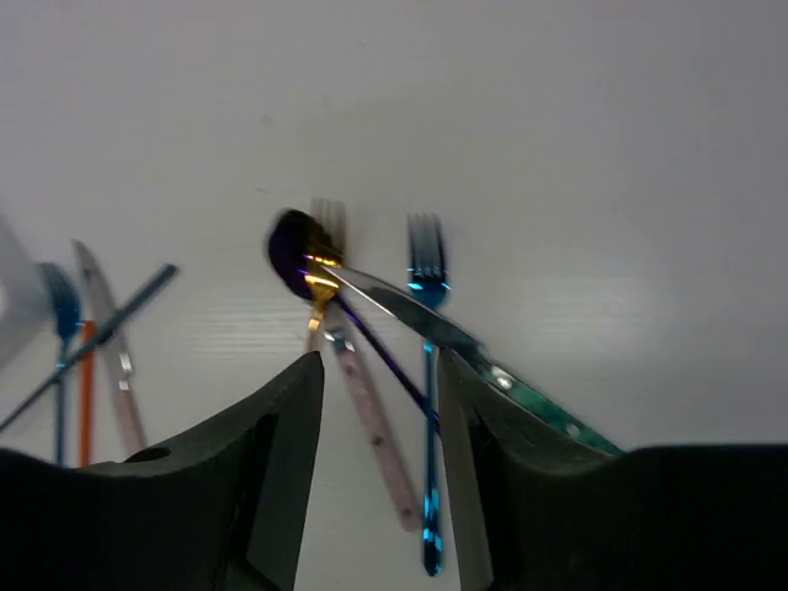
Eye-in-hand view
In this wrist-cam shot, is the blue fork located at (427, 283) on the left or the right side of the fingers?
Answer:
Right
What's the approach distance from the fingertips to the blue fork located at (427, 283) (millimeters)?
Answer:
About 126mm
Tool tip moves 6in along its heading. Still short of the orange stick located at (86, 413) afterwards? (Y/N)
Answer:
N
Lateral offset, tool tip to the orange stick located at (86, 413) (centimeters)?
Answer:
Left by 22.7cm
